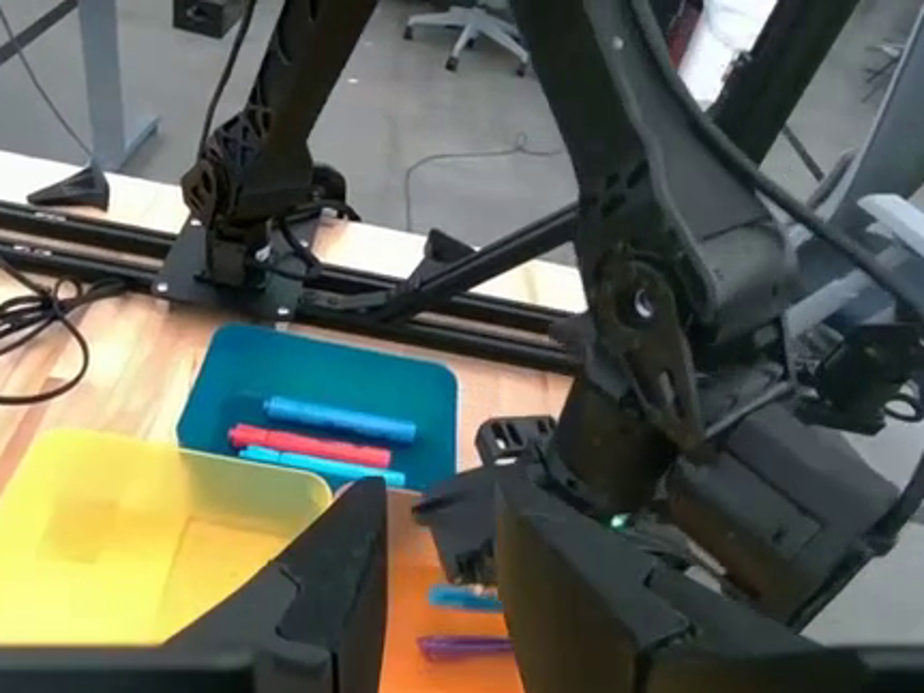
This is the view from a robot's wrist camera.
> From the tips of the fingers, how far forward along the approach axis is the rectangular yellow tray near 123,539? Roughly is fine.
Roughly 12 in.
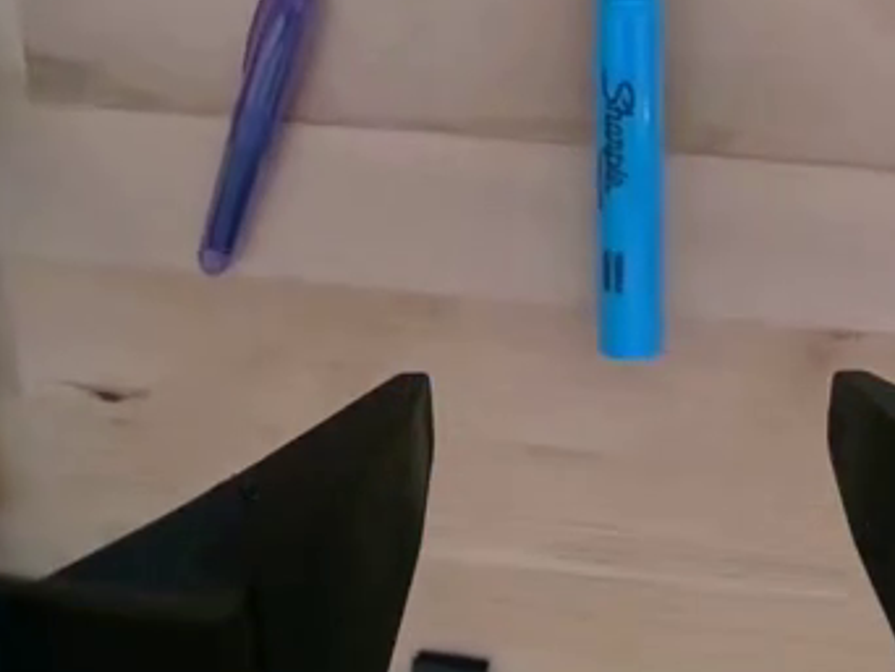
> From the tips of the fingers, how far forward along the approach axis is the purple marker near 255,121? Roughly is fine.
Roughly 5 in.
